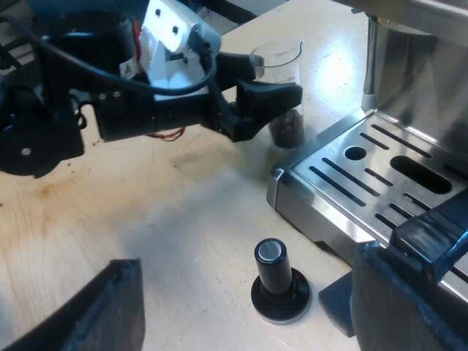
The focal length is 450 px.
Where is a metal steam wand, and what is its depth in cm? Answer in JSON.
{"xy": [369, 58], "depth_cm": 38.8}
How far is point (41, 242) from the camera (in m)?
0.49
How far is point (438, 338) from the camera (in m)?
0.07
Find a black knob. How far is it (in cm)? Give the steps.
Location: (278, 281)
Edges: (250, 298), (296, 269)
Apparent span = √((296 - 250)² + (298 - 269)²) = 54 px
Actual span ≈ 4.6 cm
Depth = focal length · actual span / apparent span = 450 · 4.6 / 54 = 38.3 cm
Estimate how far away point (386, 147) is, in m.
0.41
